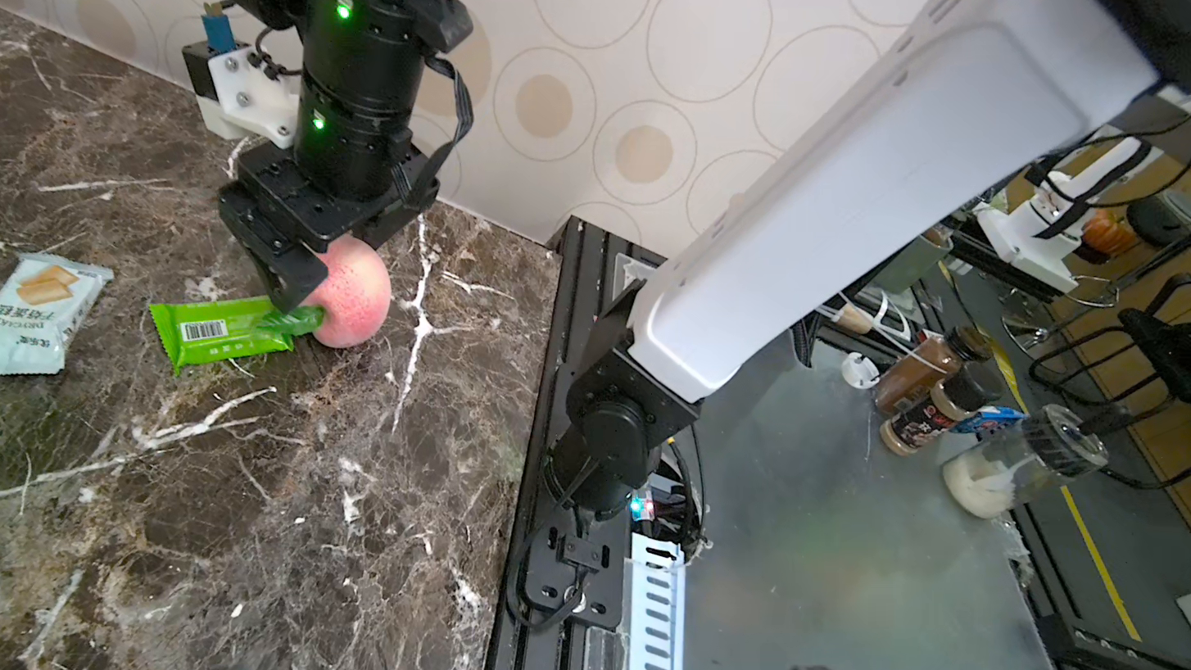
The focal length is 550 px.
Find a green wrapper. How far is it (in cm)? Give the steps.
Location: (221, 329)
Edge pixels: (160, 339), (316, 328)
Span in pixels = sqrt((316 - 160)^2 + (339 - 328)^2) = 156 px
Physical span ≈ 10.2 cm
Depth = focal length * physical span / span in pixels = 550 * 10.2 / 156 = 36.0 cm
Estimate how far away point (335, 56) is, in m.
0.25
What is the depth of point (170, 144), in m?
0.48
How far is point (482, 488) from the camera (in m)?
0.40
